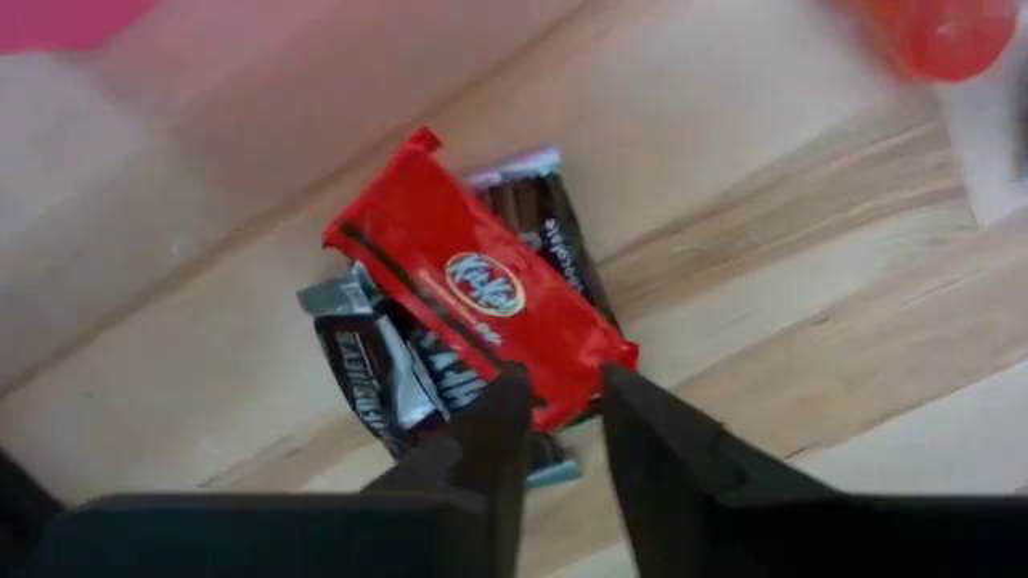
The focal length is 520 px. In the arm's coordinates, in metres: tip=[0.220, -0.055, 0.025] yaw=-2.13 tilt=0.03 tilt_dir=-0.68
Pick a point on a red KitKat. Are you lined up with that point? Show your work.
Red KitKat: at (479, 288)
Where the gripper would land: (560, 352)
Offset right in the picture ≈ -0.019 m
Offset up in the picture ≈ 0.015 m
Picture right, in the arm's axes = (cos(yaw), sin(yaw)) = (cos(-2.13), sin(-2.13)) = (-0.531, -0.848)
Picture up, in the arm's axes = (-sin(yaw), cos(yaw)) = (0.848, -0.531)
Move = offset right × picture right + offset up × picture up = -0.019 × (-0.531, -0.848) + 0.015 × (0.848, -0.531) = (0.023, 0.008) m
Target = tip + move = (0.220, -0.055) + (0.023, 0.008) = (0.243, -0.047) m
Length of the move = √(0.023² + 0.008²) = 0.024 m
Lined up (within 0.02 m)? 0.024 ≥ 0.02, so no
